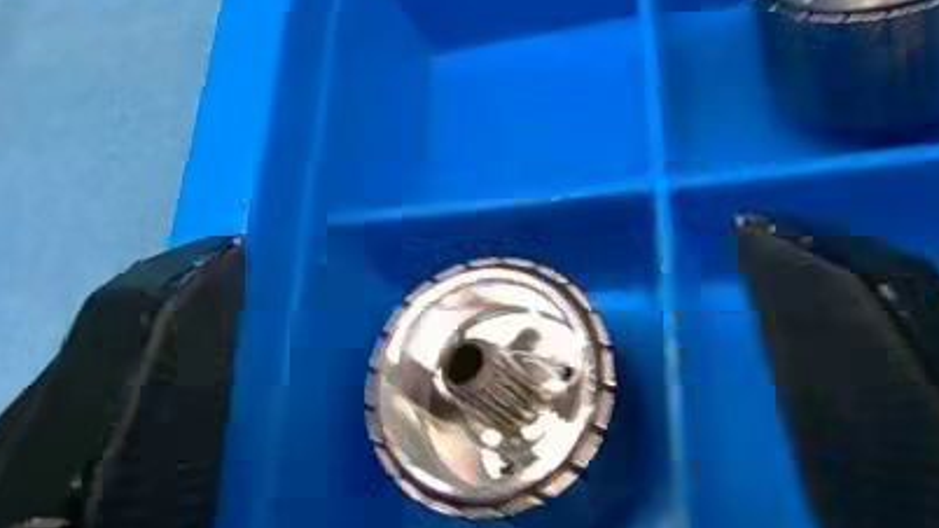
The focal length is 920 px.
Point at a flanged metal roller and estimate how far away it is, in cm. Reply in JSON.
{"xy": [491, 391], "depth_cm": 12.5}
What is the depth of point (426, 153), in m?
0.181
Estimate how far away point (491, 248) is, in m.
0.144
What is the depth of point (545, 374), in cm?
12.6
